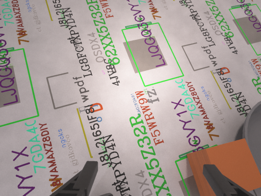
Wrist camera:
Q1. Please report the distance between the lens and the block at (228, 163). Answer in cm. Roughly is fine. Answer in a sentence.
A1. The camera sees the block at (228, 163) at a depth of 20 centimetres.

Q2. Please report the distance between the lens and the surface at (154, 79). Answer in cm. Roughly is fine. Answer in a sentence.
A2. The camera sees the surface at (154, 79) at a depth of 27 centimetres.

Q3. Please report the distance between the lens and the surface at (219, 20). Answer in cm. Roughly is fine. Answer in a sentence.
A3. The camera sees the surface at (219, 20) at a depth of 33 centimetres.

